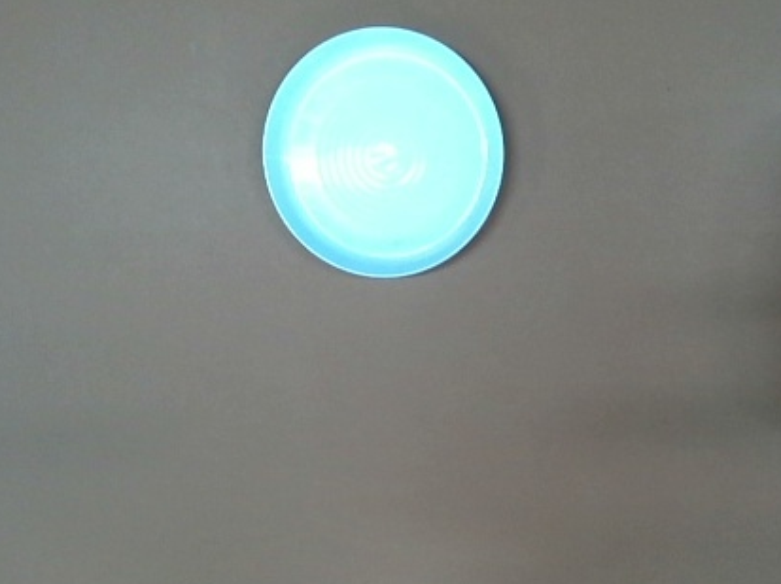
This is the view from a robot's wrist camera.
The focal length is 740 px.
The span of the blue plate from edge to edge is 18 centimeters.
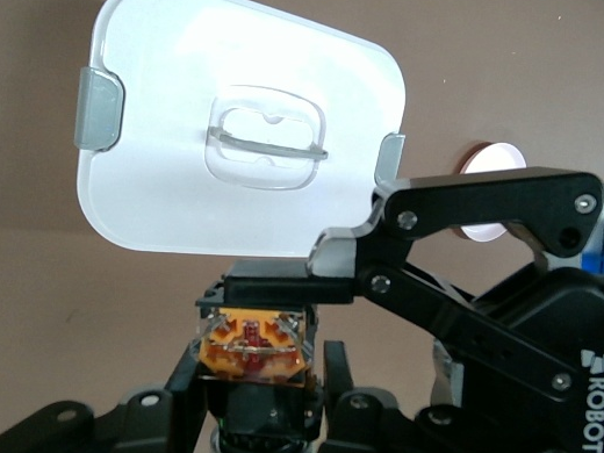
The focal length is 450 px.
The span of the box lid from edge to edge is 32 centimeters.
